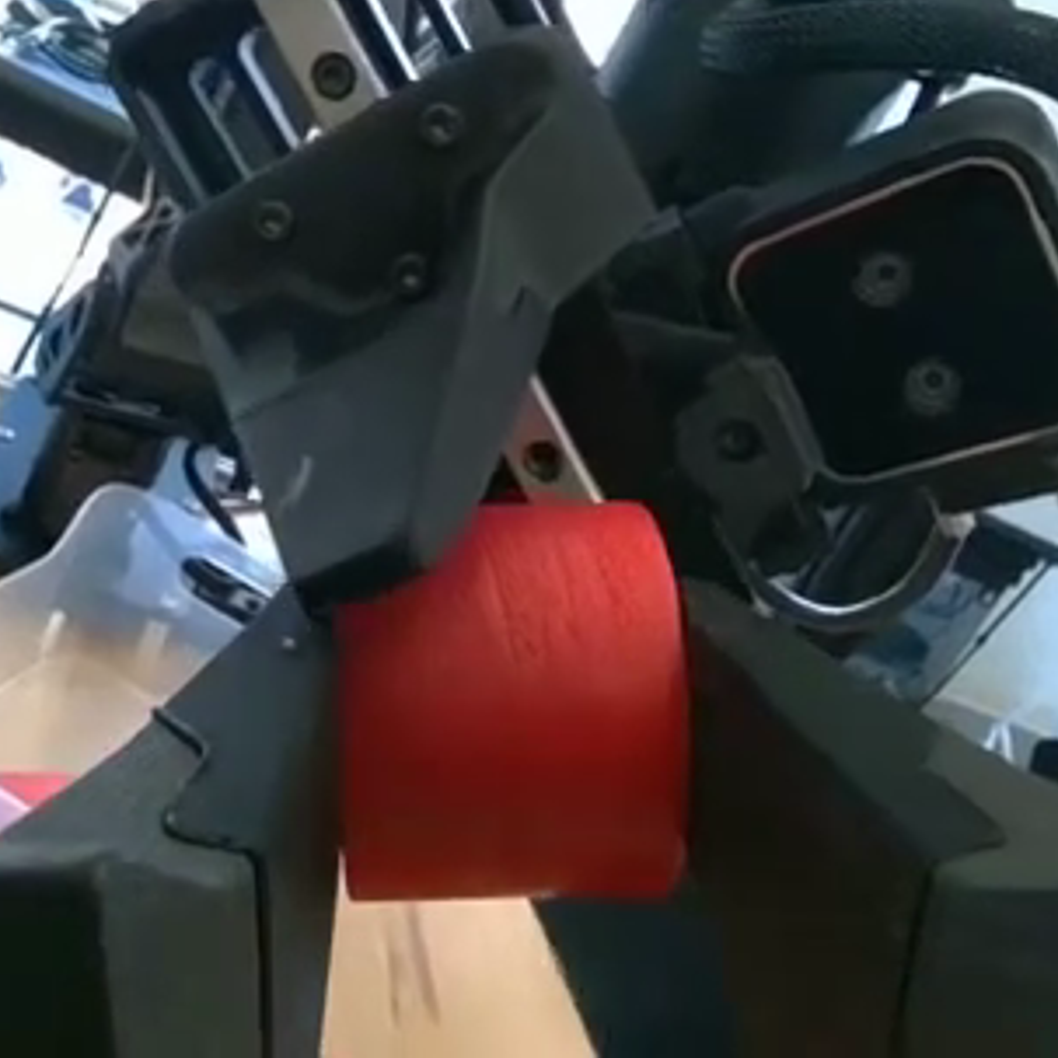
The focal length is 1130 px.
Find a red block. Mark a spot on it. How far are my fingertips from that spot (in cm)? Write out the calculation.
Where the fingertips would meet: pixel (502, 637), depth ≈ 11.0 cm
Red block: pixel (518, 689), depth ≈ 9.2 cm
Forward = object depth - fingertip depth = 9.2 - 11.0 = -1.8 cm
Right of the fingertips ≈ 0.0 cm
Down from the fingertips ≈ 0.1 cm
Total distance = √(forward² + right² + down²) = √((-1.8)² + 0.0² + 0.1²) = 1.8 cm
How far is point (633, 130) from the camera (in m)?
0.246
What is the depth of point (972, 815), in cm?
6.3
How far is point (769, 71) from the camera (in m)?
0.228
